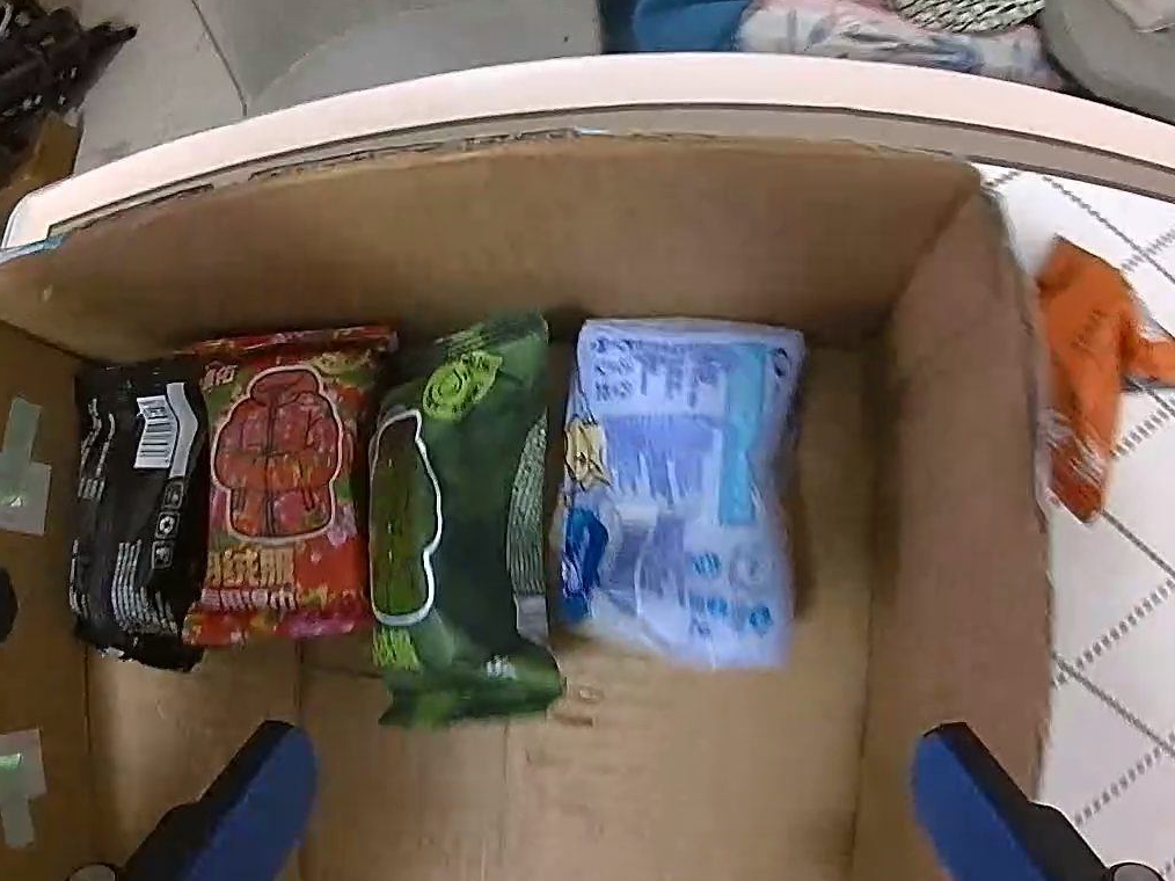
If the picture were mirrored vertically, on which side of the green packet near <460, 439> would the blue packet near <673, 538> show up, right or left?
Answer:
right
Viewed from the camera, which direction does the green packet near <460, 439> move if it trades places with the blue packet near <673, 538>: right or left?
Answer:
right
